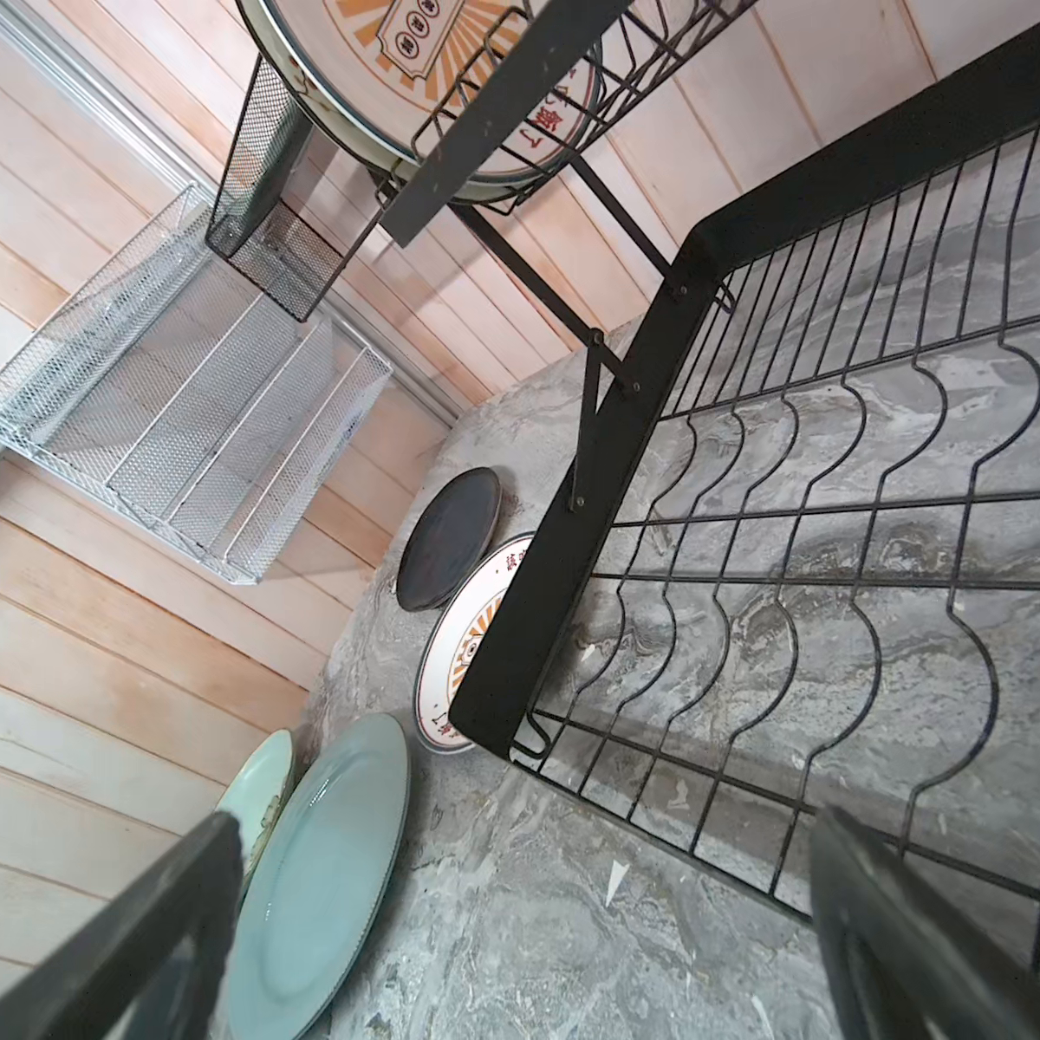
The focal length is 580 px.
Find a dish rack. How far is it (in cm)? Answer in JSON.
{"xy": [126, 373], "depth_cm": 71.0}
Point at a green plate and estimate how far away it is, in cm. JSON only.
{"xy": [328, 857], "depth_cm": 47.2}
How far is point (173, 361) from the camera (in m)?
0.74
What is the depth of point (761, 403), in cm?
39.7
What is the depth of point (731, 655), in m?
0.30
